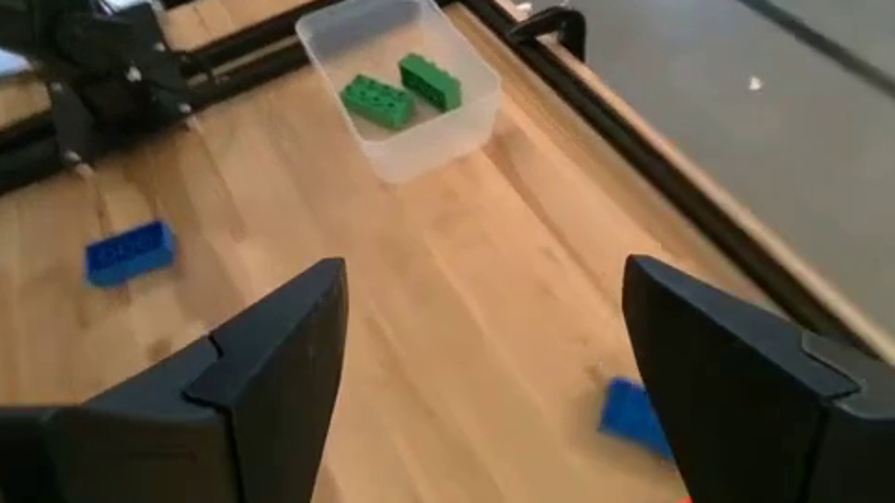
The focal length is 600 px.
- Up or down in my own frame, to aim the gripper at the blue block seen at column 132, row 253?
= down
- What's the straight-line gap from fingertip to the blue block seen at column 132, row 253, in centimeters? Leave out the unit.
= 44.8
